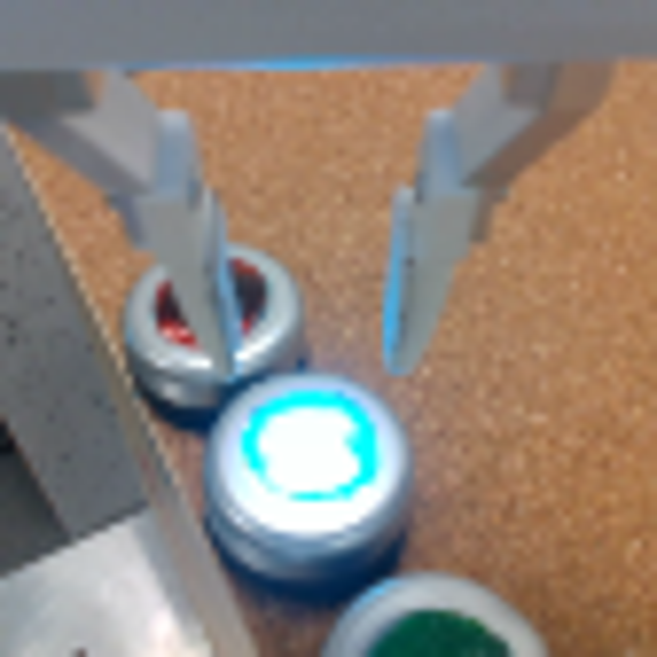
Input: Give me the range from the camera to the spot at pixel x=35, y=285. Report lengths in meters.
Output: Roughly 1.112 m from the viewpoint.
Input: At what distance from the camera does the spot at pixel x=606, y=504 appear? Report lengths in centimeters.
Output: Approximately 28.8 cm.
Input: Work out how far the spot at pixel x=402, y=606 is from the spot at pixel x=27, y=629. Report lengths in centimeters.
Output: About 57.9 cm, straight-line.
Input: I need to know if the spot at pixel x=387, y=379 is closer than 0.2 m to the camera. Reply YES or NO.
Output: NO
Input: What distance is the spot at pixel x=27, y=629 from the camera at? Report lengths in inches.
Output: The spot at pixel x=27, y=629 sits about 27.8 in away.
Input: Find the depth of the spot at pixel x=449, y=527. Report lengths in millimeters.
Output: Somewhere near 284 mm.
